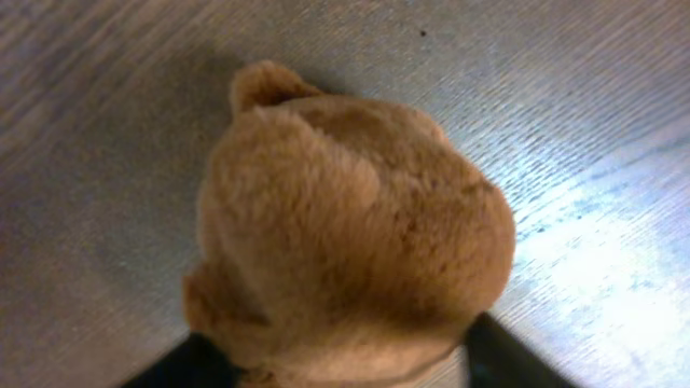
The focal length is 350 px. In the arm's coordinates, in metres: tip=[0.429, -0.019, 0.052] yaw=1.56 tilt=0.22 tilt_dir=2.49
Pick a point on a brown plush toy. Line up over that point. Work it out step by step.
Brown plush toy: at (343, 283)
Where the gripper would land: (341, 321)
Gap right in the image ≈ -0.001 m
Gap up in the image ≈ 0.020 m
Image right, in the arm's axes = (cos(yaw), sin(yaw)) = (cos(1.56), sin(1.56)) = (0.011, 1.000)
Image up, in the arm's axes = (-sin(yaw), cos(yaw)) = (-1.000, 0.011)
Move = gap right * image right + gap up * image up = -0.001 * (0.011, 1.000) + 0.020 * (-1.000, 0.011) = (-0.020, -0.001) m
Target = tip + move = (0.429, -0.019) + (-0.020, -0.001) = (0.409, -0.020) m
Length of the move = sqrt((-0.020)^2 + (-0.001)^2) = 0.02002 m
Lined up before the move (within 0.02 m)? 0.02002 >= 0.02, so no
